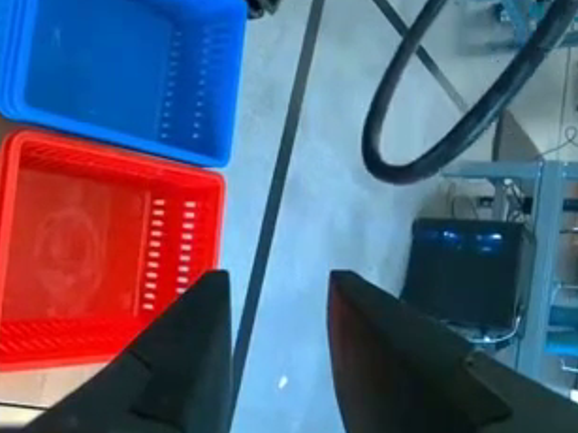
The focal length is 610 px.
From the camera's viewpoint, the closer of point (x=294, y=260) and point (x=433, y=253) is point (x=294, y=260).
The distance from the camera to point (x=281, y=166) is 1.91 meters.
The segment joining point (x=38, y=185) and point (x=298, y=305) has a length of 1.75 meters.
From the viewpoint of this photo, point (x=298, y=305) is 2.05 meters away.
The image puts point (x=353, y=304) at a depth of 0.09 meters.
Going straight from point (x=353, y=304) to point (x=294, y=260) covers 1.92 meters.
